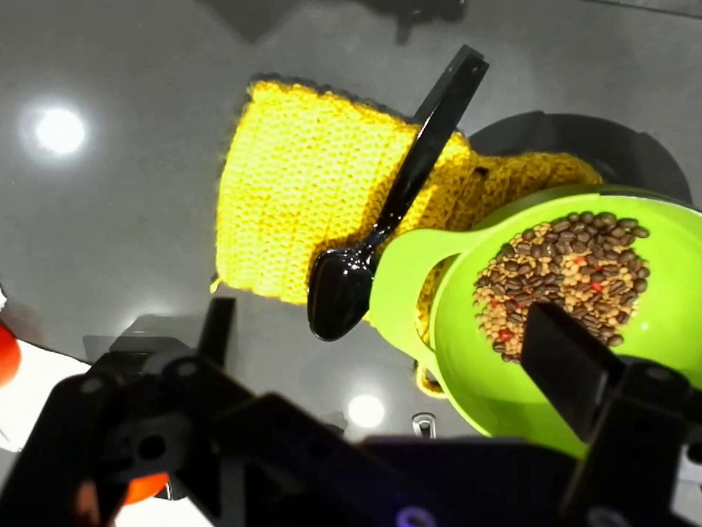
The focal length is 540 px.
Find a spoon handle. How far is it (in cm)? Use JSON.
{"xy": [457, 85], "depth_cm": 37.9}
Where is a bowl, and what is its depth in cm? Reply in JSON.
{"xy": [688, 330], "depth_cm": 36.5}
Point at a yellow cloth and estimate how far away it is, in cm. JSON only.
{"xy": [317, 151], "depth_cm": 39.3}
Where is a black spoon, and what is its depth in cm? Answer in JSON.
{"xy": [344, 268], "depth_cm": 41.6}
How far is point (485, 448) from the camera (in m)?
0.095
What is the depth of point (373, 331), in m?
0.465
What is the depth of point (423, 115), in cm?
39.3
